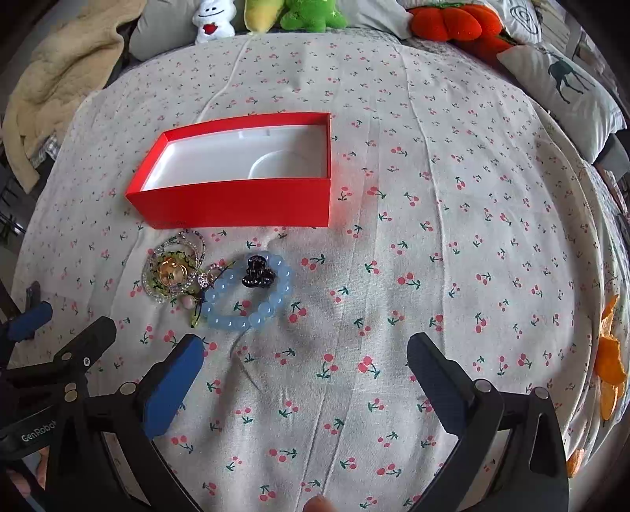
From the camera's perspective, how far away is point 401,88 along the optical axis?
289mm

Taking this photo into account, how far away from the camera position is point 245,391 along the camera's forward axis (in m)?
0.149

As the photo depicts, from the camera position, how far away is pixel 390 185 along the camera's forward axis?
0.217 meters

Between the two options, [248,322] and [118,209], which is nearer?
[248,322]

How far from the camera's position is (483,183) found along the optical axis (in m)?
0.216

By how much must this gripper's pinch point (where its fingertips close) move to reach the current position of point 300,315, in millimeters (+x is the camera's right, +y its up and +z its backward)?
(-7, 0, -47)

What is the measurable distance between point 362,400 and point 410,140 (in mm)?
272

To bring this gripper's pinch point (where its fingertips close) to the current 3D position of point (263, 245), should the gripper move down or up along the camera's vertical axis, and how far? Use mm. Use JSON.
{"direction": "up", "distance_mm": 54}

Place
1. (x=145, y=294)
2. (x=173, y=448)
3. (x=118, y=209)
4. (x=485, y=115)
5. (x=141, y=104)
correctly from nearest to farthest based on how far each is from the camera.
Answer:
(x=173, y=448) → (x=145, y=294) → (x=118, y=209) → (x=485, y=115) → (x=141, y=104)

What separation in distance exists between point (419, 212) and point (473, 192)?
0.277 feet

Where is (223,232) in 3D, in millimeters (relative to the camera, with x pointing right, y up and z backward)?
(-76, 30, -207)

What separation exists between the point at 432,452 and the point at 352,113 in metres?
0.356

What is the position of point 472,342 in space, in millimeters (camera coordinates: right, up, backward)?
(135, -63, -158)

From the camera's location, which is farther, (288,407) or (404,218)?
(404,218)

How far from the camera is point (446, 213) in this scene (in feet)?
0.663

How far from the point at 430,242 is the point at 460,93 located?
325 millimetres

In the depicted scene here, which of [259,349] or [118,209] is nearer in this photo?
[259,349]

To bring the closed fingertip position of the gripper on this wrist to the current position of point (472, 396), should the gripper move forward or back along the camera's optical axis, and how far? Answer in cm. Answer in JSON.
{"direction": "back", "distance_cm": 7.3}

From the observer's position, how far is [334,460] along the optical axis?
12.6 cm

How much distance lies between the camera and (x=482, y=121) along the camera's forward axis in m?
0.261

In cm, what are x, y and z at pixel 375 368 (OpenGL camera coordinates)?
(4.7, -7.2, -15.5)

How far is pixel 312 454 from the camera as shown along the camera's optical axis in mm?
129

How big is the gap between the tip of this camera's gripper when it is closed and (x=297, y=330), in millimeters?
44

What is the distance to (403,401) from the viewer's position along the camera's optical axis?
0.142 meters

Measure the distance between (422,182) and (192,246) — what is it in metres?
0.234

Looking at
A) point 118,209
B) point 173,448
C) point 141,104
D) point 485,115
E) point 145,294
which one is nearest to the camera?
point 173,448

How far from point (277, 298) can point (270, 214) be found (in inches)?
2.64
